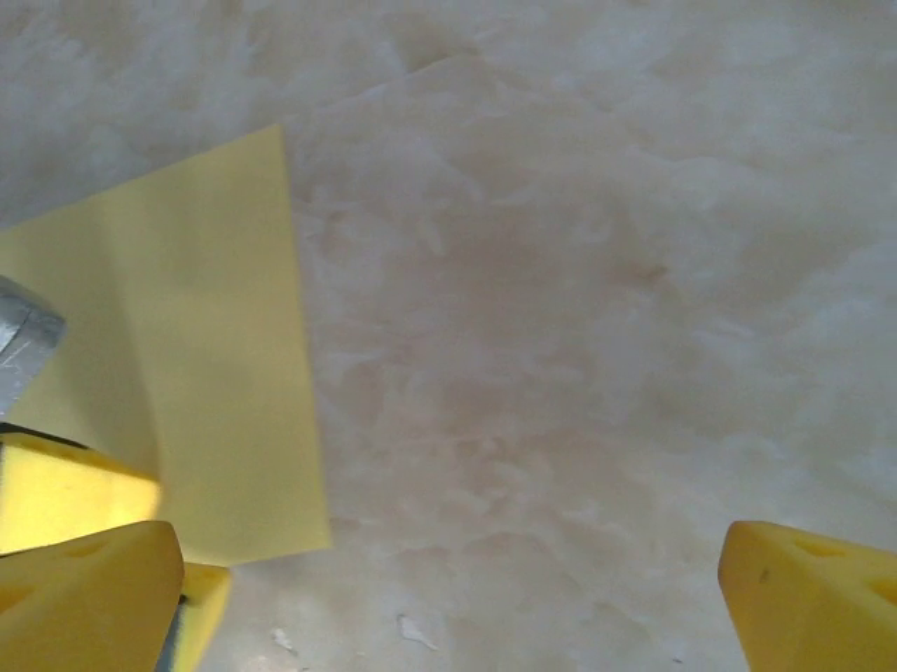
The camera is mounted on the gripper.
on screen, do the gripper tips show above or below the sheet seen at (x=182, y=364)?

Below.

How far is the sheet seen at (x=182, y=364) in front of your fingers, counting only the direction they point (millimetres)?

Roughly 151 mm.

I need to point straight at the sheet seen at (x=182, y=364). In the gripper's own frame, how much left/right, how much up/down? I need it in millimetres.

120 mm to the left, 45 mm down.

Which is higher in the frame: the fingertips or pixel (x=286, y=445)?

Pixel (x=286, y=445).

